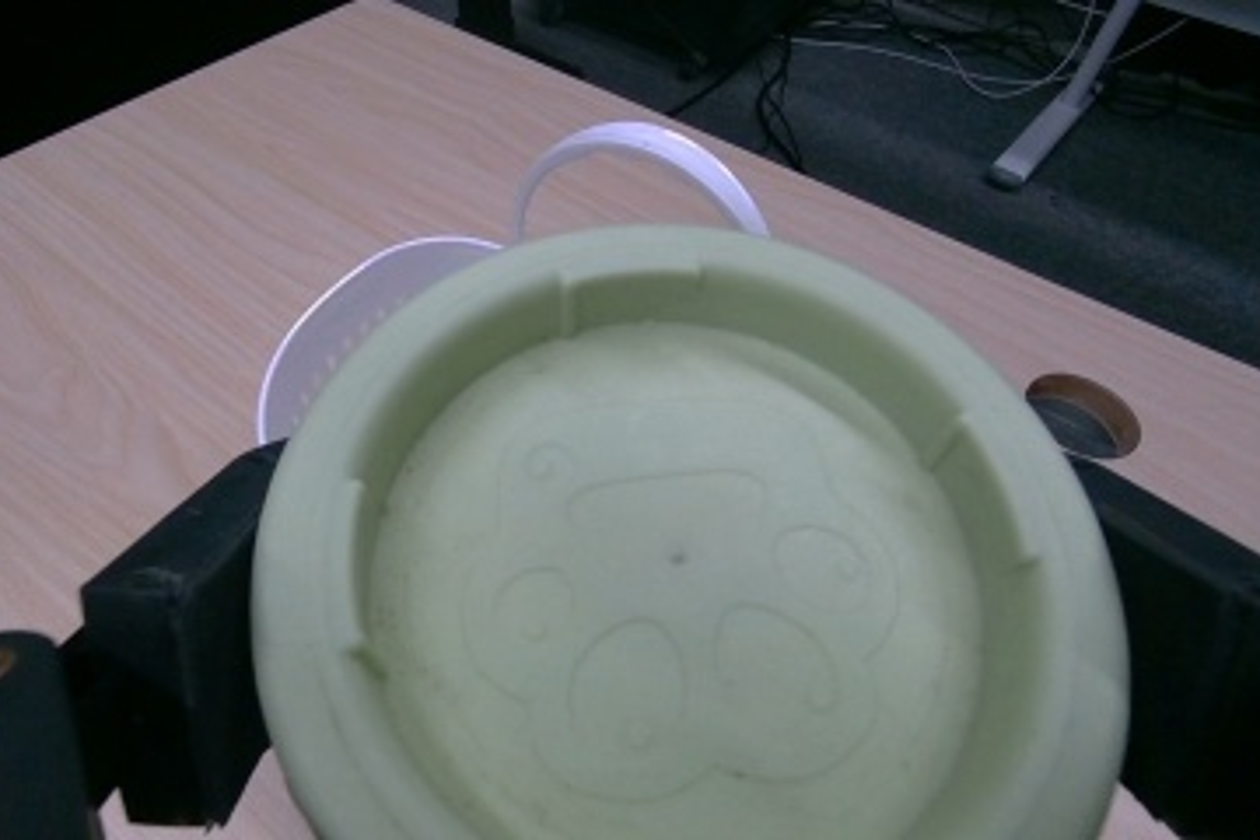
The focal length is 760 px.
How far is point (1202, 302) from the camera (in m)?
1.351
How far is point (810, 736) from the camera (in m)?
0.066
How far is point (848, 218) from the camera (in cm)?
42.5
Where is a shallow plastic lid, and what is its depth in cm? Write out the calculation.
Location: (684, 586)
Edge pixels: (260, 533), (1097, 533)
Size in the image = 1097 − 260 = 837 px
Real size ≈ 7.4 cm
Distance from the camera = focal length × real size ÷ size in the image = 760 × 7.4 ÷ 837 = 6.7 cm
